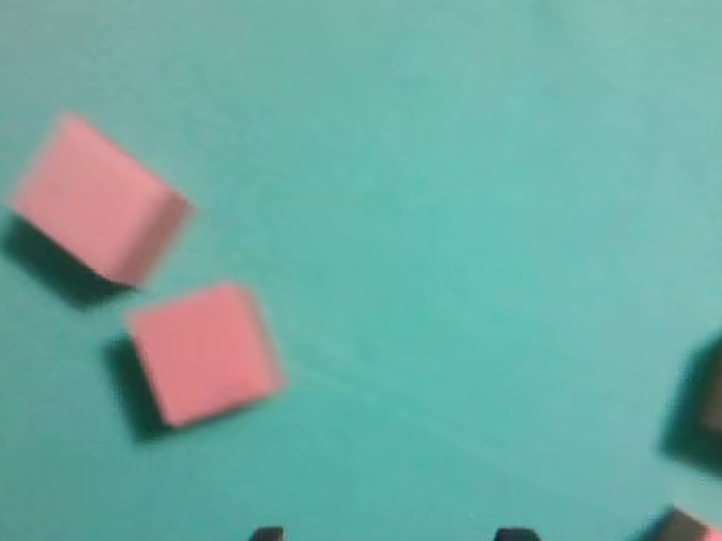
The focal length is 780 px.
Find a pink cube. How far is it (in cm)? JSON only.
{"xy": [88, 196], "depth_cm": 21.3}
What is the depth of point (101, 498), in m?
0.24
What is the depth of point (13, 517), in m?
0.24
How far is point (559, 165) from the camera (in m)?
0.24
